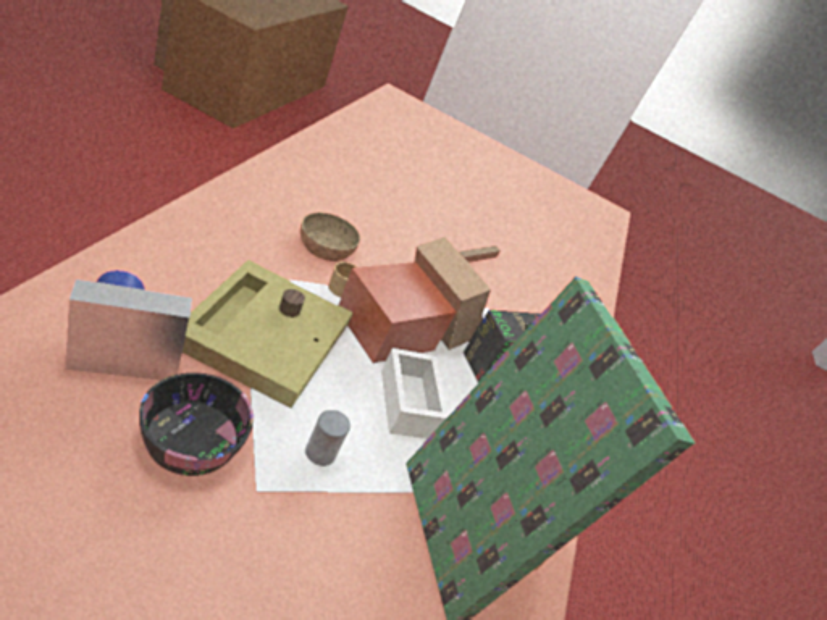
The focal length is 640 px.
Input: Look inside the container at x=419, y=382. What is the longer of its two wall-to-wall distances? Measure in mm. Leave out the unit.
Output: 69
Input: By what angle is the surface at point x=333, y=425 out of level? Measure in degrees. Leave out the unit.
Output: 1
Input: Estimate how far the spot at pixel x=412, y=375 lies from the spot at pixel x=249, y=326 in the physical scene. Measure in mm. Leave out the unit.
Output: 172
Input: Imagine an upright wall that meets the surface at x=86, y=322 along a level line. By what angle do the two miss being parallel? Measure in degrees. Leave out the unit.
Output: 0
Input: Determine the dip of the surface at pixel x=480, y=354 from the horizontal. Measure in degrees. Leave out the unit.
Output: 90
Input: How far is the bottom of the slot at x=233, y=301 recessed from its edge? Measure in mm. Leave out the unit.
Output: 20
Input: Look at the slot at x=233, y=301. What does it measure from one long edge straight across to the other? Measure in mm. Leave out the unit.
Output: 24
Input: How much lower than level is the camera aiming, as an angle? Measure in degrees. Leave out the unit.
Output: 36
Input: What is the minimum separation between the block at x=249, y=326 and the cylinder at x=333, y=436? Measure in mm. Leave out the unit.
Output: 36
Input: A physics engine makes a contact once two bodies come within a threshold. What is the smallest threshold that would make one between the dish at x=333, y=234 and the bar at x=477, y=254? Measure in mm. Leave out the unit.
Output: 152
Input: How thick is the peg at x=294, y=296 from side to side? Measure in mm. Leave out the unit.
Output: 23
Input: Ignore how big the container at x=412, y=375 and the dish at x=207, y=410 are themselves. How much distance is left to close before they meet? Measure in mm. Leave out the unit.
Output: 132
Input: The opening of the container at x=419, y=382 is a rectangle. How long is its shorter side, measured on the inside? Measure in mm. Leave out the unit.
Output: 37
